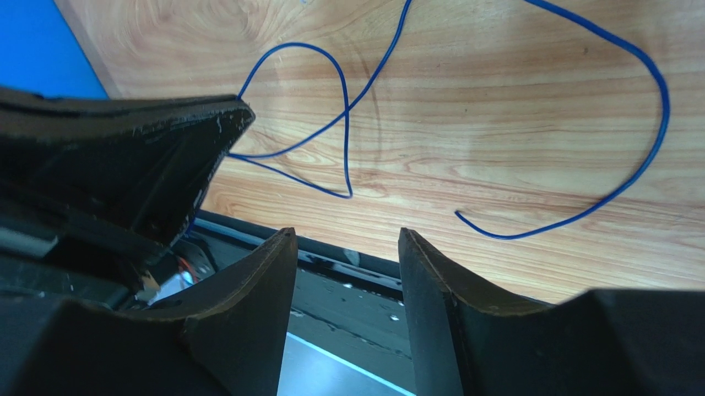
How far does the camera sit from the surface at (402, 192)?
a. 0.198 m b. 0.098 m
a.
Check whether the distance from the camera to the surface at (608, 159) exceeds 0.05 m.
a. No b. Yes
b.
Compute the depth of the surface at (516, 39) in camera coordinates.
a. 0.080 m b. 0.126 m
b.
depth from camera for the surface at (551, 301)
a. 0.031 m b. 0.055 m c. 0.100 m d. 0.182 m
d.
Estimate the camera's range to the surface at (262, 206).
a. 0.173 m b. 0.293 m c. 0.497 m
b.
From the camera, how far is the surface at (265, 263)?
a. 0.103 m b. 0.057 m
a.
